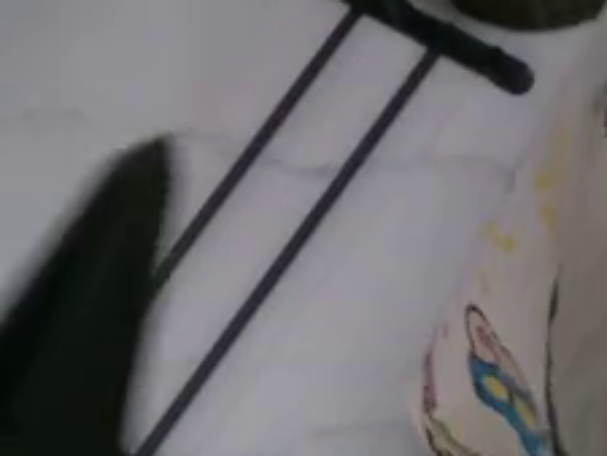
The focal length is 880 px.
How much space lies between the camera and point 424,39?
1194mm

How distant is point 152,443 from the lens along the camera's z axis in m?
1.145

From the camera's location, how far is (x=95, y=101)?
138.3cm

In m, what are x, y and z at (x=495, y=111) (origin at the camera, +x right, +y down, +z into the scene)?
(0.255, -0.153, 1.144)

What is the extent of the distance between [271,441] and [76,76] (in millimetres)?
676

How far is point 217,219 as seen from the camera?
4.048ft

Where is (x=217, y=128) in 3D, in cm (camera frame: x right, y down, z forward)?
(-12.3, -14.7, 128.8)

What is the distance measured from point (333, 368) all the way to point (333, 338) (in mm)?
38

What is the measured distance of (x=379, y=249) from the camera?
44.80 inches

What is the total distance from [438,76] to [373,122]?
109 millimetres

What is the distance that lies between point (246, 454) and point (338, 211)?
0.332 meters

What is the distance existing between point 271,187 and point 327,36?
24.2 centimetres

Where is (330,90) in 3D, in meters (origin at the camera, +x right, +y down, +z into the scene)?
(0.041, -0.196, 1.239)

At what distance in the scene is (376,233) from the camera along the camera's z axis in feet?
3.762

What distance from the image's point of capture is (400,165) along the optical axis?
3.825 ft

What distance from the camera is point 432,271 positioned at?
110.3cm

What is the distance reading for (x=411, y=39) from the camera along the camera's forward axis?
1222mm
